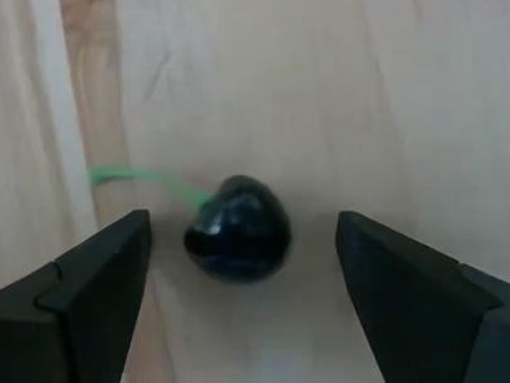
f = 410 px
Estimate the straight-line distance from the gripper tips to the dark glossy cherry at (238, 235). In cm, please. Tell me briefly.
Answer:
Measured from the fingertips, the dark glossy cherry at (238, 235) is 1.2 cm away.
